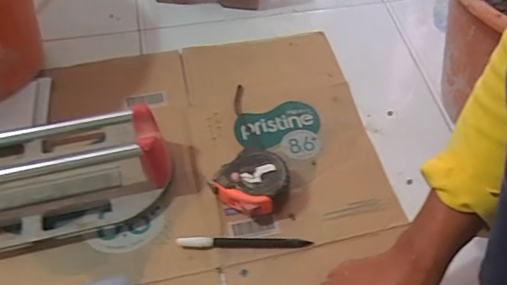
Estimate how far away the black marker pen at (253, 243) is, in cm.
51.6
